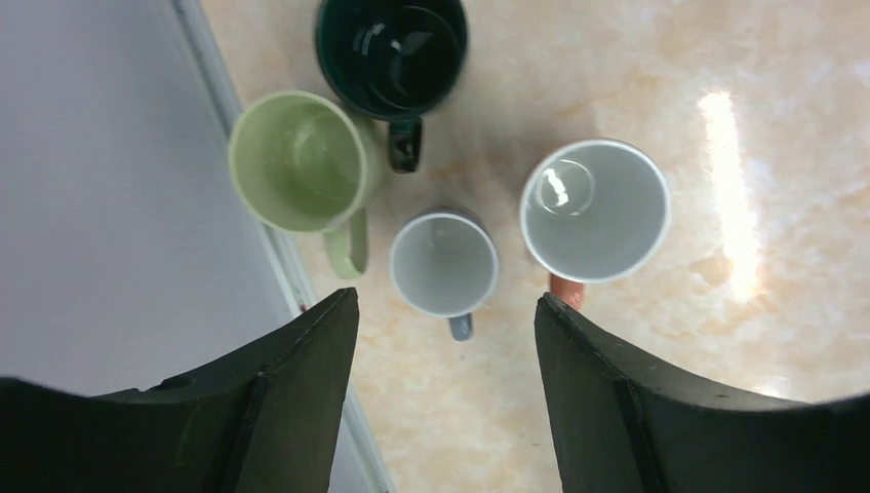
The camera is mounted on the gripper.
If grasping right here misses the pale green mug at column 306, row 149, should the retry be further to the left or right in the camera view?
Answer: Left.
In standard image coordinates, where y grows downward, which of the dark green mug at column 391, row 43 or the pale green mug at column 306, row 149 has the smaller y value?
Answer: The dark green mug.
